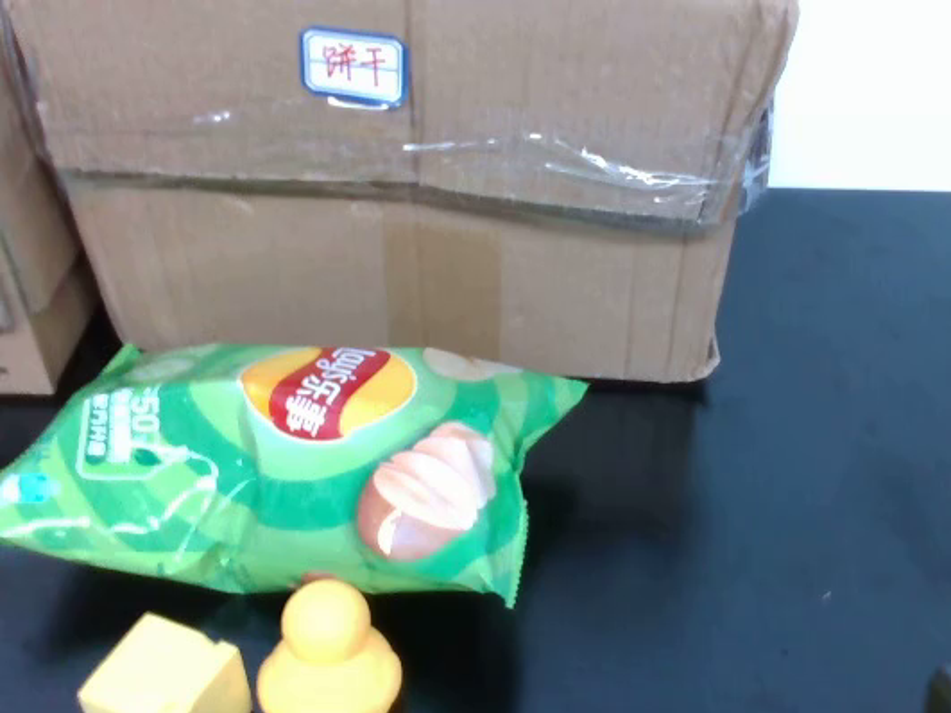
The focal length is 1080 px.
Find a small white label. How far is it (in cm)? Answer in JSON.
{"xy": [353, 65], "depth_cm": 40.2}
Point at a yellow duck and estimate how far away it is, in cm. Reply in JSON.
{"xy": [328, 667], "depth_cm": 36.2}
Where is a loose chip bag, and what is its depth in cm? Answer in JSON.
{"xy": [287, 466], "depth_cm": 38.3}
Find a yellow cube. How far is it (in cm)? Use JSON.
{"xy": [165, 699], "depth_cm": 34.1}
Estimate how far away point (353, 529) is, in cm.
37.3
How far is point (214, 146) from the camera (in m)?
0.430
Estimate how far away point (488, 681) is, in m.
0.396
